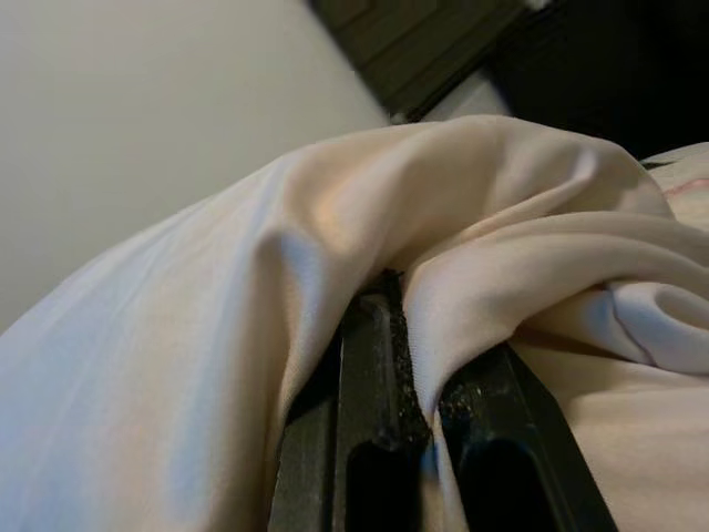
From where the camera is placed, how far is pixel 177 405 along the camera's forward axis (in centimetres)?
6.6

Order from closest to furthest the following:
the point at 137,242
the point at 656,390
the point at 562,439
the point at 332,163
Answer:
the point at 562,439 → the point at 656,390 → the point at 332,163 → the point at 137,242

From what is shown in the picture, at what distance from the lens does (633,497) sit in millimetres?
70

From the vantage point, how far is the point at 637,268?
90mm

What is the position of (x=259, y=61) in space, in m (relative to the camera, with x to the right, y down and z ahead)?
(-0.184, -0.370, 0.833)

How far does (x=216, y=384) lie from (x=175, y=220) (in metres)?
0.079

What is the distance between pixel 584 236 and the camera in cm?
9.2

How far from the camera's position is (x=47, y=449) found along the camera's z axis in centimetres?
8.0

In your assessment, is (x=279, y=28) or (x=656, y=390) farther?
(x=279, y=28)

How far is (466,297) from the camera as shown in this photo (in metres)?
0.071

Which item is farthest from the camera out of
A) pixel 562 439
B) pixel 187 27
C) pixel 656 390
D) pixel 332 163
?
pixel 187 27

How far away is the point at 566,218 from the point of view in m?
0.097

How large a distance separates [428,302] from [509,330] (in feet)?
0.043

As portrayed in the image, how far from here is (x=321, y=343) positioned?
70 millimetres

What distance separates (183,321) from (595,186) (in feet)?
0.351

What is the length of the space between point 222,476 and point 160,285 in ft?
0.158

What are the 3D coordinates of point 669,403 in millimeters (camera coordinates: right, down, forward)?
(53, 24, 78)

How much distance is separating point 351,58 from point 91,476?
95.8 centimetres

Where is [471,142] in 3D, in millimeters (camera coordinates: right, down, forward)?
(28, -30, 113)

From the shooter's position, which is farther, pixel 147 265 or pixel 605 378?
pixel 147 265

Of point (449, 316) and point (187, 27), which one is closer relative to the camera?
point (449, 316)

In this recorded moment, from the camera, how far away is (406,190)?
0.096 metres
